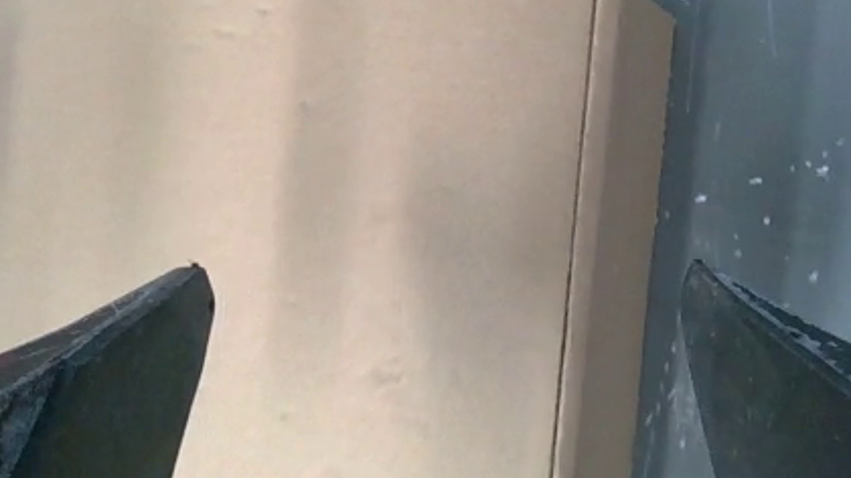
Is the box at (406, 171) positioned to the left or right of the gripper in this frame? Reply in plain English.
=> Compared with the jaws, the box at (406, 171) is off to the left.
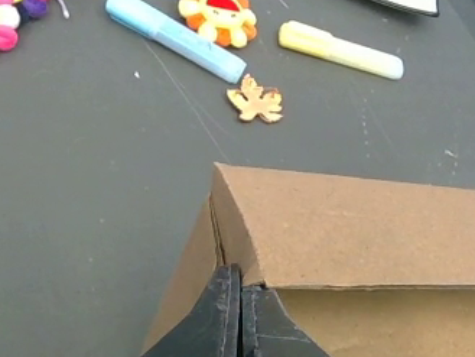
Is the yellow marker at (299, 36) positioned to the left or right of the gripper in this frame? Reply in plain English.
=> Compared with the jaws, the yellow marker at (299, 36) is off to the right.
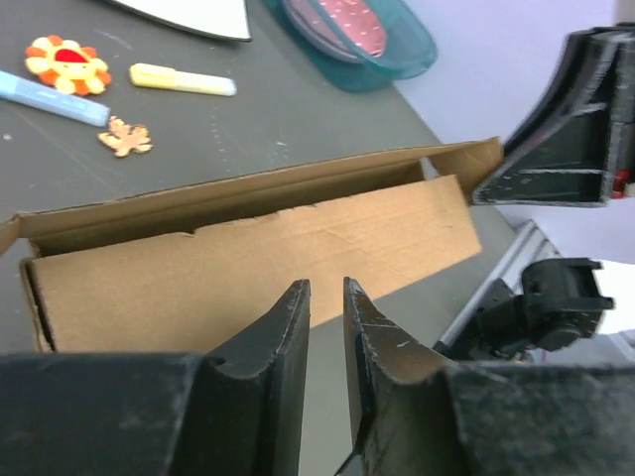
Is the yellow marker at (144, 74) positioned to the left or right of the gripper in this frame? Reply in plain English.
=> Compared with the jaws, the yellow marker at (144, 74) is off to the left.
